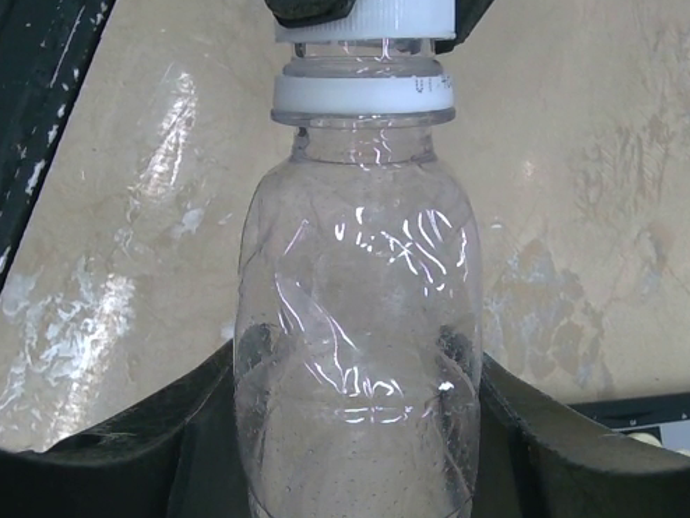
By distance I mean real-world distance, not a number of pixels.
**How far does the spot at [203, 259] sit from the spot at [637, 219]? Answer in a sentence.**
distance from the spot at [637, 219] to the spot at [203, 259] is roughly 26.5 cm

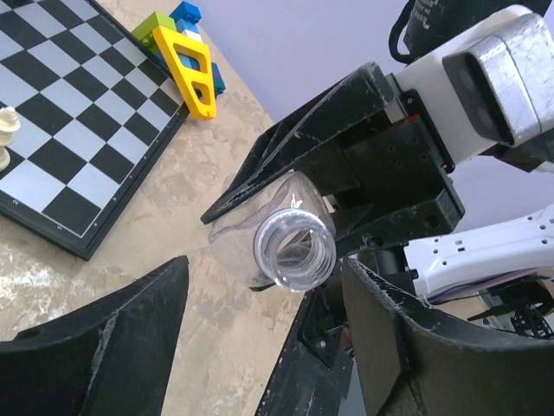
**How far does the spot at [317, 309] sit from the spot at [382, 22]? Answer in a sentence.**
distance from the spot at [382, 22] to the spot at [317, 309] is roughly 50.2 cm

